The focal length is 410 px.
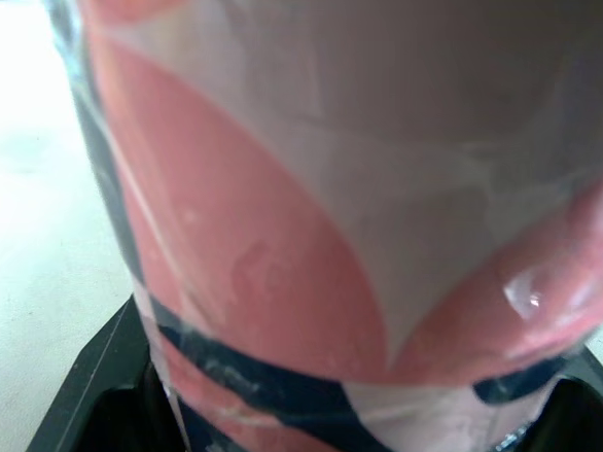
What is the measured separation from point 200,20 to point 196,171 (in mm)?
18

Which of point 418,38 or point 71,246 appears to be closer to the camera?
point 418,38

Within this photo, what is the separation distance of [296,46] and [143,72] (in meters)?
0.020

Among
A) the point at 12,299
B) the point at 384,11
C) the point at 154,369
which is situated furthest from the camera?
the point at 12,299

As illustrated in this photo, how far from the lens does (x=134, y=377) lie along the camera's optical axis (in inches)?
2.36

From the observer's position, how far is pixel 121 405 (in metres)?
0.060

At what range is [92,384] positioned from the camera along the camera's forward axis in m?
0.060

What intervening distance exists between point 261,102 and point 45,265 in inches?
3.65

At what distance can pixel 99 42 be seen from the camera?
0.052 m

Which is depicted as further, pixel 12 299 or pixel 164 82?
pixel 12 299

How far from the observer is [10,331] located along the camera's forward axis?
93mm

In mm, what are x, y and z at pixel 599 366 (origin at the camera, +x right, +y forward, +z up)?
(47, 64, -22)

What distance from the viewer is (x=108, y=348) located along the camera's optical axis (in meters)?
0.064

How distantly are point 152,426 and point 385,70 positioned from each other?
0.062 meters

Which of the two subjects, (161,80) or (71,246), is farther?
(71,246)

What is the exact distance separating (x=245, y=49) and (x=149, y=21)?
0.013 metres

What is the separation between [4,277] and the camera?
4.12 inches

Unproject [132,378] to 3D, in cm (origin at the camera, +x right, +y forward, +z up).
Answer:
(-2.5, 6.0, -2.3)

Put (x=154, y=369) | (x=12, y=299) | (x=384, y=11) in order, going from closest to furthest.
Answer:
(x=384, y=11)
(x=154, y=369)
(x=12, y=299)

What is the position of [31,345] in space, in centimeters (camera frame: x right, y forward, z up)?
(-6.2, 9.1, -2.8)

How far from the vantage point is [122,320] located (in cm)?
7.0

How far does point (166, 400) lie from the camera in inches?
2.59

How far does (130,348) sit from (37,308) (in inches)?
2.04
